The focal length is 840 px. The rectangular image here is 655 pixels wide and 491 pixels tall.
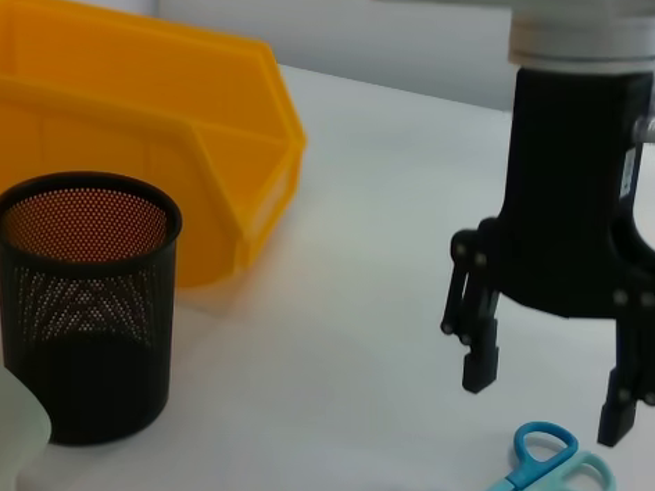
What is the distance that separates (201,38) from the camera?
0.550 m

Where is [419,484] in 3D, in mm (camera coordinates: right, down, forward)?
(44, 114, 402)

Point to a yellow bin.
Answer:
(96, 110)

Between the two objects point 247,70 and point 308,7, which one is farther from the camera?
point 308,7

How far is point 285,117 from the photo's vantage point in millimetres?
566

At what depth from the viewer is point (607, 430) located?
34.7cm

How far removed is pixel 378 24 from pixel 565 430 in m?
0.542

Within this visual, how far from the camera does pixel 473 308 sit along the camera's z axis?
367mm

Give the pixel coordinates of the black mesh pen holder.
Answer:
(88, 304)

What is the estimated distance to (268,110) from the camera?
563mm

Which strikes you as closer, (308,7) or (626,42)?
(626,42)

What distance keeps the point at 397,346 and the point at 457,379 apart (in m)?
0.040

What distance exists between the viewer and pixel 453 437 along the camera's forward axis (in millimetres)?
433

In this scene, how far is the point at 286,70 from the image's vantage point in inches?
33.66

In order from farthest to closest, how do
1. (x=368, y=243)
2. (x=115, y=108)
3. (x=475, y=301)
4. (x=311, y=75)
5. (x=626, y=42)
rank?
(x=311, y=75), (x=368, y=243), (x=115, y=108), (x=475, y=301), (x=626, y=42)

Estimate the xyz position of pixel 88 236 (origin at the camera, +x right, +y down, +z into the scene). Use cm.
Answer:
(-11.9, -0.5, 41.7)

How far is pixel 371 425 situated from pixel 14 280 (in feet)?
0.626

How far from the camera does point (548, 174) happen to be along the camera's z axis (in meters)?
0.304

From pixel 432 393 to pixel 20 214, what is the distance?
23.3 cm
